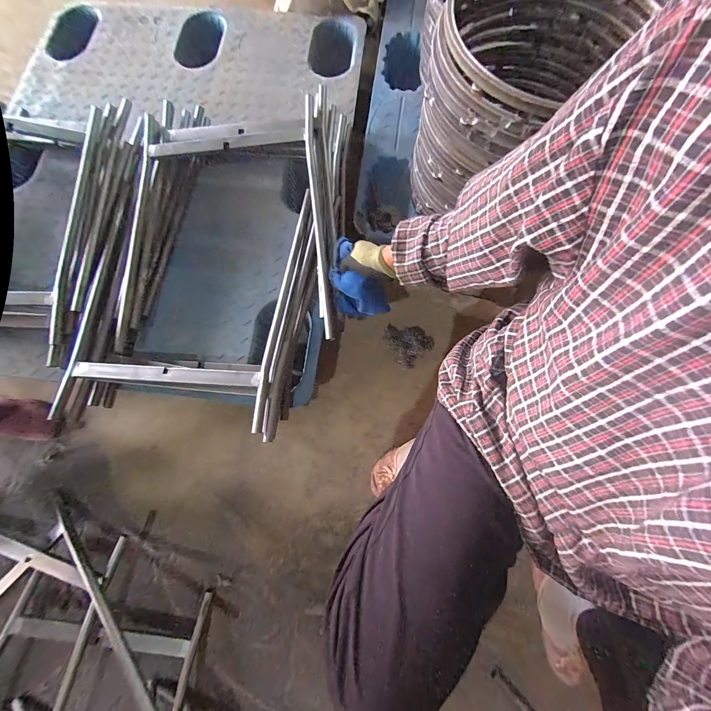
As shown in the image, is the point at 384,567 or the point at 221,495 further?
the point at 221,495

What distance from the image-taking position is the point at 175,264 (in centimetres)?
76.6

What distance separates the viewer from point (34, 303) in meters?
0.66

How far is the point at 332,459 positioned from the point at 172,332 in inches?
19.42

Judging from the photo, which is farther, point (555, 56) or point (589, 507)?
point (555, 56)

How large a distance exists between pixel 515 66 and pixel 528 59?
1.05 inches

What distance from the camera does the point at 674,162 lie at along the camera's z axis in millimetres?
127

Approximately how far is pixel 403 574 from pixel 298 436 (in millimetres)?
477

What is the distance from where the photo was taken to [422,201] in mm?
722

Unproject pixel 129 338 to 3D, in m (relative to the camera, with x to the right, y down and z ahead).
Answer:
(-0.515, -0.039, 0.689)

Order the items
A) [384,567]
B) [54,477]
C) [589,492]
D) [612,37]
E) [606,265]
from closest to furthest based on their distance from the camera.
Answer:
[606,265] < [589,492] < [384,567] < [612,37] < [54,477]

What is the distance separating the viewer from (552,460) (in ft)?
0.81

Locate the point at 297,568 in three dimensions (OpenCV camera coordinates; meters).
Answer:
(-0.140, 0.515, 0.732)

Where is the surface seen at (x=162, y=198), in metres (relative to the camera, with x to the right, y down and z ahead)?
(-0.499, -0.405, 0.781)

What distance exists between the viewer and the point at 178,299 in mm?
743

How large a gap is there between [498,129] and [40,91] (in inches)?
56.11

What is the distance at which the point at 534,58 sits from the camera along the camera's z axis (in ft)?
2.24

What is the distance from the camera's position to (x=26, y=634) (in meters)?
0.65

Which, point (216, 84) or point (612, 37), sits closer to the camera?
point (612, 37)

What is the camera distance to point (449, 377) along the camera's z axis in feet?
1.40

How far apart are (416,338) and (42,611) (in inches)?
42.29

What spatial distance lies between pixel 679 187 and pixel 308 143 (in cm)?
76.6

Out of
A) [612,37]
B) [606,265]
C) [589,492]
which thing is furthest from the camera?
[612,37]
